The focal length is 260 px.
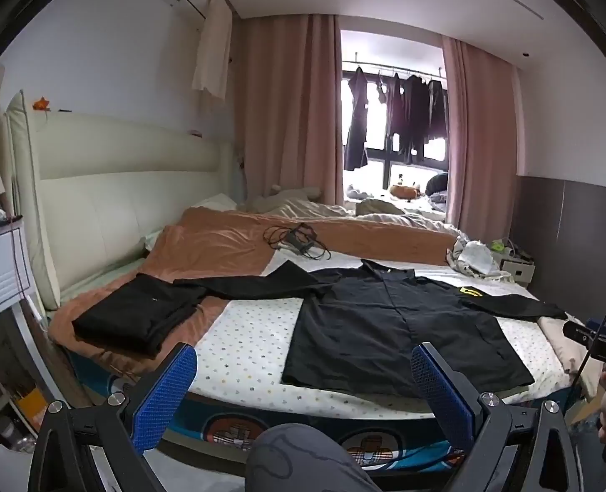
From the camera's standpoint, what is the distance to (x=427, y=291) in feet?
2.427

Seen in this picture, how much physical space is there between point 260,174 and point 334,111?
75.0 cm

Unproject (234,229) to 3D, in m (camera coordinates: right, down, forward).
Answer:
(-0.314, -0.079, 1.150)

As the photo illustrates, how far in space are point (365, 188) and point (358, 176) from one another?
0.192m

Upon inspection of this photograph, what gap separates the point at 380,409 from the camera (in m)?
0.298

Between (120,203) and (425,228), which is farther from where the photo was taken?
(425,228)

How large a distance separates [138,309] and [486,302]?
93.3 cm

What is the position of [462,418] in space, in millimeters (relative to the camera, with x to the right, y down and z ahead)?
(54, 55, 58)

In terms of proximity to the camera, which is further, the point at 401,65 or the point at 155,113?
the point at 401,65

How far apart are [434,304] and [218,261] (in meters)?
0.774

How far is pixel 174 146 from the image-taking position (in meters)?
1.226

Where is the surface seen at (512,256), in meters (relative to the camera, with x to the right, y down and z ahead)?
(1.598, 0.039, 1.466)

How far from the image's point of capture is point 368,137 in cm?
257.6

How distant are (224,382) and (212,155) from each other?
5.650ft

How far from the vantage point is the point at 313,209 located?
1.538 metres

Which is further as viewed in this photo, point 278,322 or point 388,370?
point 278,322

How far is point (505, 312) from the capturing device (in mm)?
585

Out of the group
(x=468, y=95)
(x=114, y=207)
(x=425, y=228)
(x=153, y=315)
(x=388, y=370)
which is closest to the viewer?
(x=388, y=370)

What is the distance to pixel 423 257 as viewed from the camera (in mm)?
1167

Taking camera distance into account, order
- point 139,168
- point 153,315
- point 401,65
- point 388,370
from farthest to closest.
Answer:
point 401,65 > point 139,168 > point 153,315 > point 388,370

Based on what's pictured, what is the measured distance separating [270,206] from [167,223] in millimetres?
568

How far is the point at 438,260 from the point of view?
1.163m

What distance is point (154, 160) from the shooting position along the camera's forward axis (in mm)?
1071
